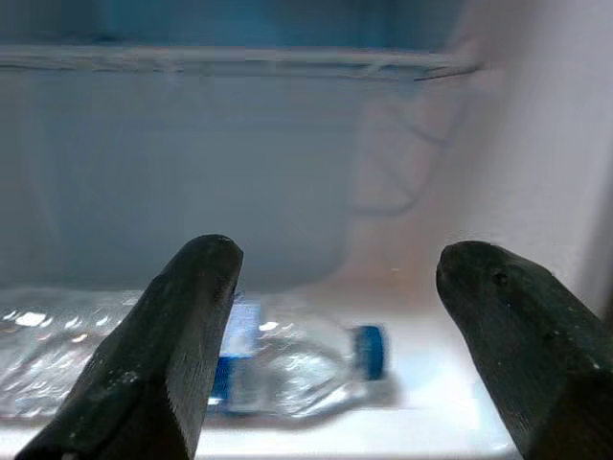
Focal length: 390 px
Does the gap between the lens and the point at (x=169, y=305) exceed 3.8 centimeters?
yes
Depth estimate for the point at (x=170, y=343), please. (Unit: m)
0.061 meters
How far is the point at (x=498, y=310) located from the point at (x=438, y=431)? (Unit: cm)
16.2 centimeters
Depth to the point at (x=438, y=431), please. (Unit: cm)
20.2 centimeters
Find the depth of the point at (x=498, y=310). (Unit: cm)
7.3 centimeters
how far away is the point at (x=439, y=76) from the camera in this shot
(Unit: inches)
11.0 inches
